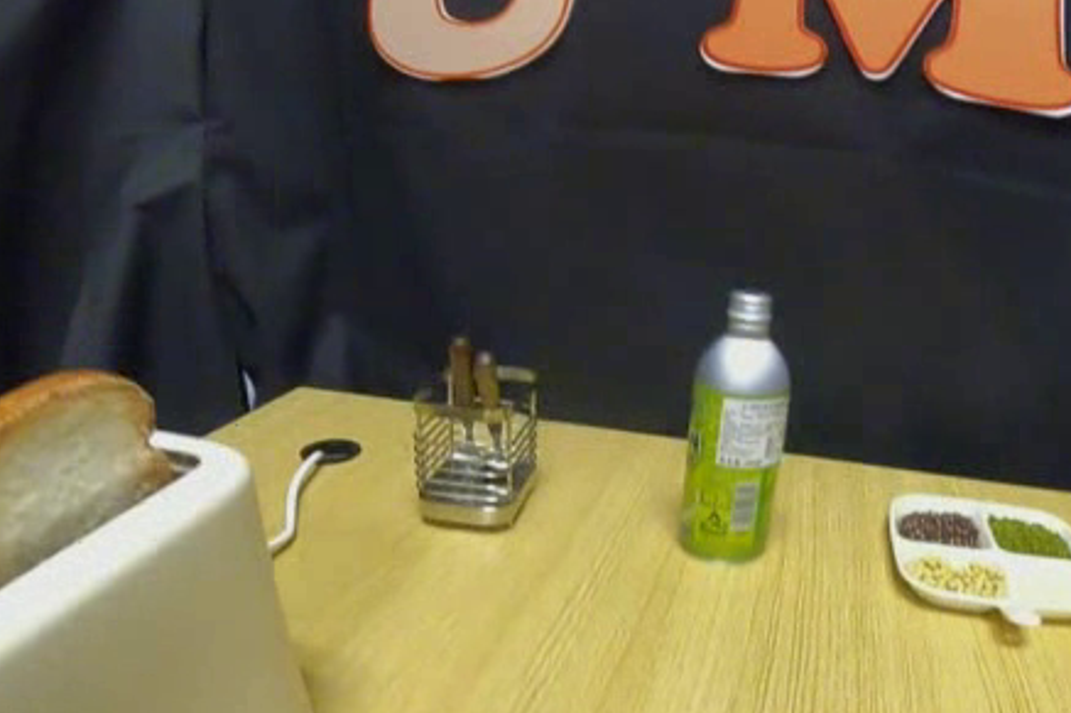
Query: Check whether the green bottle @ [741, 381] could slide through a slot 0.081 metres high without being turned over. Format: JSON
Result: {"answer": false}
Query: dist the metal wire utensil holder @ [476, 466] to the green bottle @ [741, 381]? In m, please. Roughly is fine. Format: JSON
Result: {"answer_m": 0.22}
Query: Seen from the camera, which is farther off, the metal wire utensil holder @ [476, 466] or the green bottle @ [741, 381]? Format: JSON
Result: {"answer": "metal wire utensil holder"}
